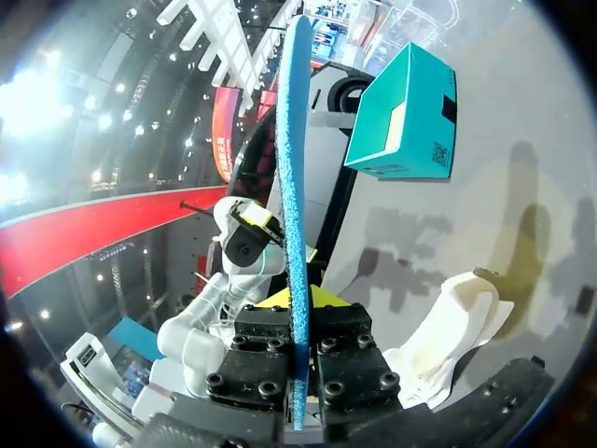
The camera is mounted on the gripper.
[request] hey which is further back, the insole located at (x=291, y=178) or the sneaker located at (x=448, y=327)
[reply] The sneaker.
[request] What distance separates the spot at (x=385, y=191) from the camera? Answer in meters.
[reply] Around 0.606m.
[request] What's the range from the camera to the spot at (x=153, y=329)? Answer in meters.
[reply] Around 4.809m.
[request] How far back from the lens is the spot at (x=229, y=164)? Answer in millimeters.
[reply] Around 5545mm.
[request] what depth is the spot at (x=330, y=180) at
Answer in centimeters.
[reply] Around 267.9cm.
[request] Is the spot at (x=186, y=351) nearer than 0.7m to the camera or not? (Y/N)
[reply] Y.
